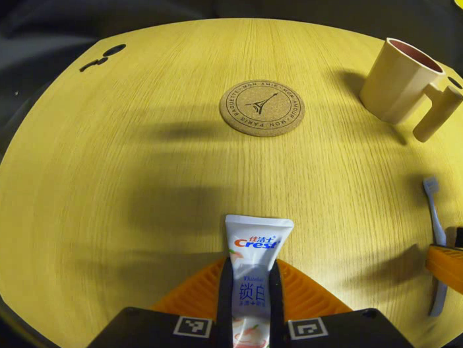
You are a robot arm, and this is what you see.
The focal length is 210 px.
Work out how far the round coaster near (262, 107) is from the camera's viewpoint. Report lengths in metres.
0.207 m
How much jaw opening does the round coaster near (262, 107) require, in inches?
3.5 in
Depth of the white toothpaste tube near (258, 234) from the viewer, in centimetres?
13.0 cm
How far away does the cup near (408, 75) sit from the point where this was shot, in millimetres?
142 mm
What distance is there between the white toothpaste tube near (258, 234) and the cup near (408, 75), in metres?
0.210 m
